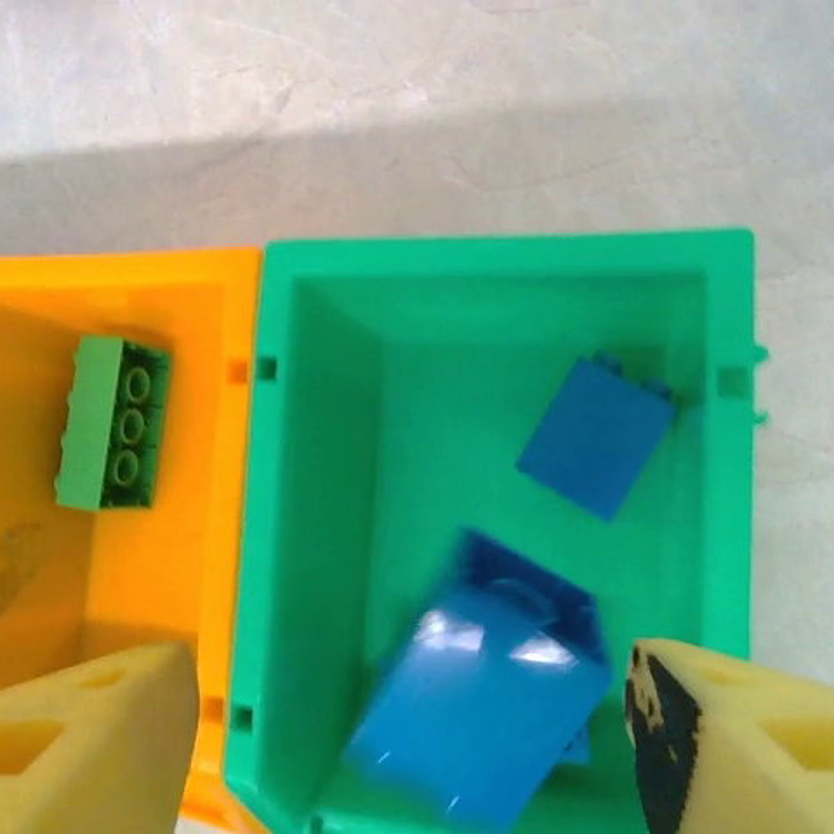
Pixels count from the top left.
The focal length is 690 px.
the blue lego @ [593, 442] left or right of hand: right
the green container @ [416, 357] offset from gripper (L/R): right 0.4 centimetres
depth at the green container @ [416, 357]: 24.7 centimetres
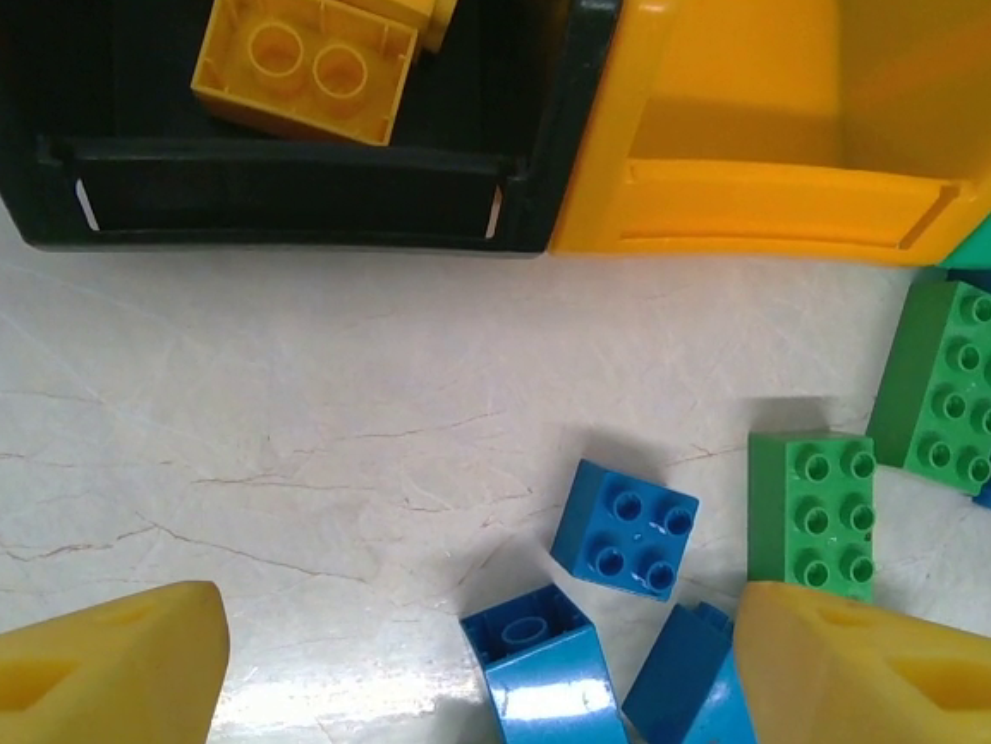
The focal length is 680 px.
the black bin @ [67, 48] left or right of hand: left
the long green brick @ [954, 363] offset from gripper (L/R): right 15.0 centimetres
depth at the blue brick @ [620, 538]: 19.1 centimetres
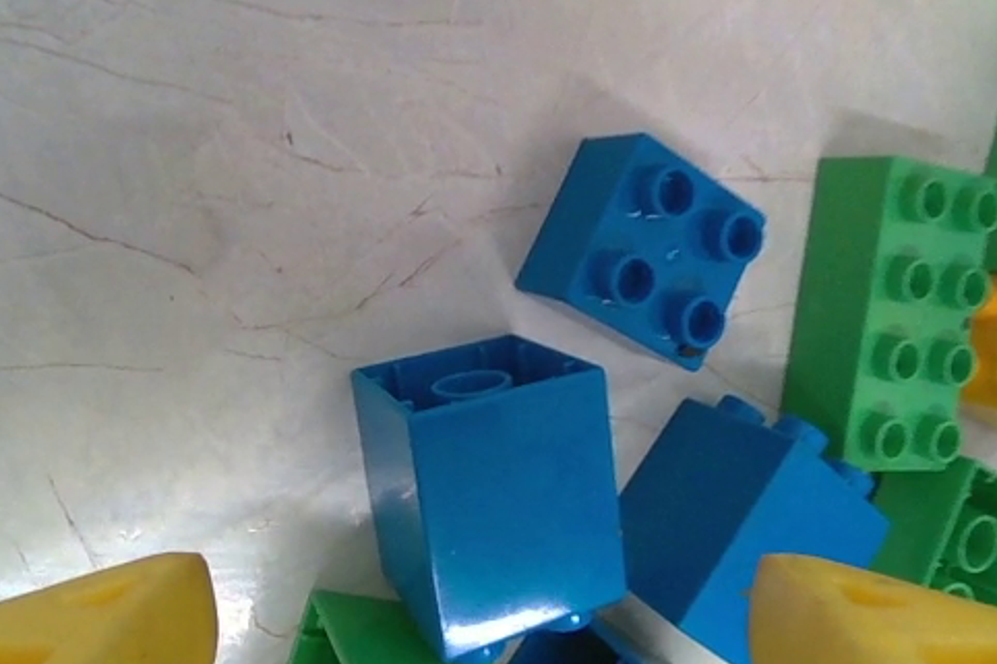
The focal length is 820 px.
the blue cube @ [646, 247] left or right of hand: right
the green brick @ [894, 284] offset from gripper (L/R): right 8.1 centimetres
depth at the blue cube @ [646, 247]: 13.7 centimetres
